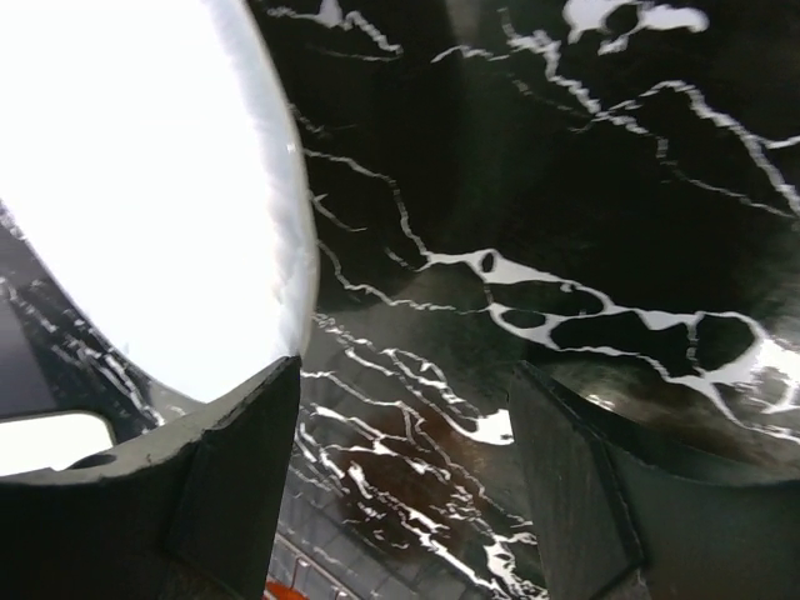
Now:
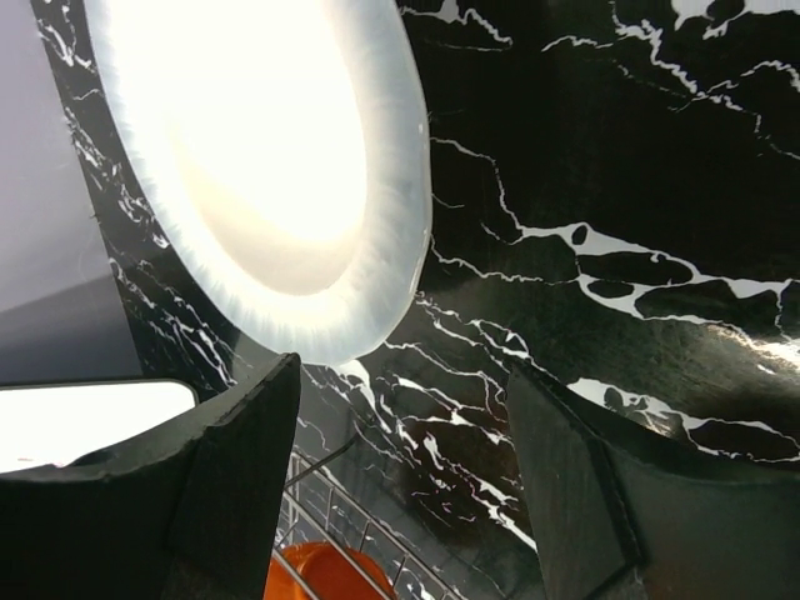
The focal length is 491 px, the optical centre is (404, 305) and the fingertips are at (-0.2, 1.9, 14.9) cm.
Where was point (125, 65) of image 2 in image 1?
out of view
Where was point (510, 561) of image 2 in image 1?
[443, 587]
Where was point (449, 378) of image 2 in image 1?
[367, 407]
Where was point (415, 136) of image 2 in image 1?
[287, 159]
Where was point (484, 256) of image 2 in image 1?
[391, 283]
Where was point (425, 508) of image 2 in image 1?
[358, 535]
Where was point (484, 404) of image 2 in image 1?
[405, 434]
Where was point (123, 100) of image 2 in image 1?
out of view
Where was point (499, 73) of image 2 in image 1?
[388, 85]
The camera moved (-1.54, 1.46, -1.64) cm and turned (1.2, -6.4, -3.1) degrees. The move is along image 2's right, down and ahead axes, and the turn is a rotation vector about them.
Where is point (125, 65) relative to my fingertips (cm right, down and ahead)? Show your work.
In image 1: out of view, so can't triangulate
Depth by eye ≈ 22.7 cm
Right of the camera ≈ -13.1 cm
Down from the camera ≈ -11.2 cm
From the fingertips = (right, down, depth) - fingertips = (-13.1, -11.2, 22.7) - (-0.2, 1.9, 14.9) = (-12.9, -13.1, 7.8) cm
If I closed now, would that point be between the fingertips? no
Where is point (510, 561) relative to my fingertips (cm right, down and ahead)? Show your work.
In image 1: (443, 587)
Lens distortion: small
Corrected for the turn = (443, 587) rotated by (-1.2, 6.4, 3.1) degrees = (484, 608)
Shift in y = 608 - 561 = 47 px
Pixels from centre = 608 - 305 = 303 px
Depth = (focal length * move down - pixels from centre * move ahead) / shift = (491 * 1.46 - 303 * (-1.64)) / 47 = (716.86 - (-496.92)) / 47 = 1213.78 / 47 = 25.8 cm
Right of the camera ≈ 5.6 cm
Down from the camera ≈ 13.7 cm
From the fingertips = (right, down, depth) - fingertips = (5.6, 13.7, 25.8) - (-0.2, 1.9, 14.9) = (5.8, 11.8, 10.9) cm
If I closed now, would that point be between the fingertips? no
